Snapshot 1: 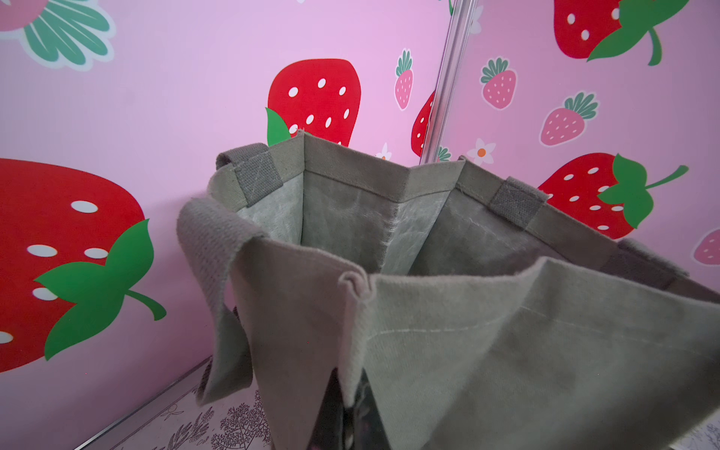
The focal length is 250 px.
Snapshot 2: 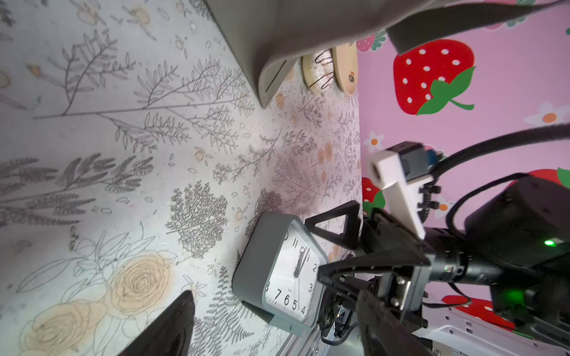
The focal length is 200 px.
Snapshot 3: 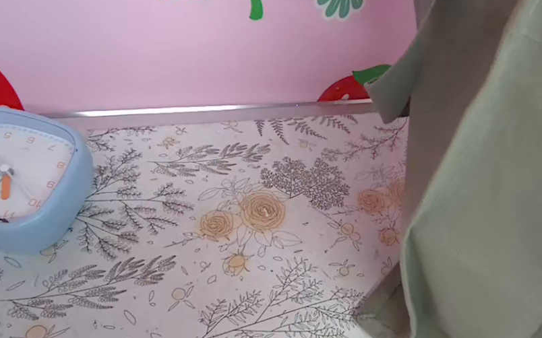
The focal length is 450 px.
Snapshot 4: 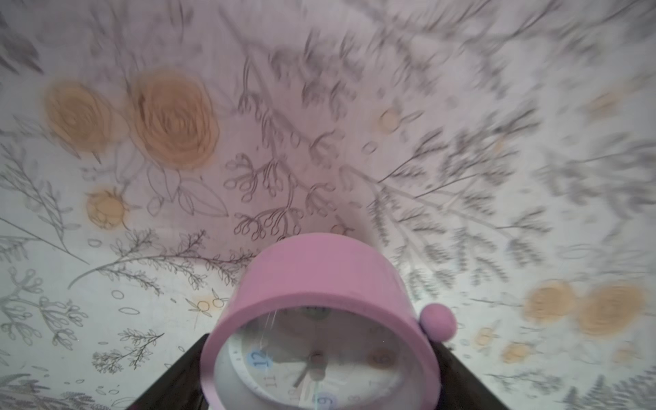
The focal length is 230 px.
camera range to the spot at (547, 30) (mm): 96
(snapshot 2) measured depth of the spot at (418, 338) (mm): 341
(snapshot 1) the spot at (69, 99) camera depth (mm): 177
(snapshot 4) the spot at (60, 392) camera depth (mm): 155
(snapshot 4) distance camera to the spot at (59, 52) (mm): 95
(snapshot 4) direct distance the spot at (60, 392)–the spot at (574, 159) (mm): 335
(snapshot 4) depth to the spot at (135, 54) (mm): 96
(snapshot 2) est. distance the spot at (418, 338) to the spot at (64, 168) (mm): 497
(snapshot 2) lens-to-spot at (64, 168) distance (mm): 111
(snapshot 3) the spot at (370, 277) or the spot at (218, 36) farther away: spot at (218, 36)
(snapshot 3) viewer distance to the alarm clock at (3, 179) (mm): 367
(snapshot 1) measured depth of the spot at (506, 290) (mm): 97
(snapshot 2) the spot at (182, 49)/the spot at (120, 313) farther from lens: spot at (182, 49)
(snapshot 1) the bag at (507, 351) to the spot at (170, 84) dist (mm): 304
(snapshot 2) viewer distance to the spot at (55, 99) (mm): 108
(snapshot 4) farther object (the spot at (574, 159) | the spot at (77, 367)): spot at (77, 367)
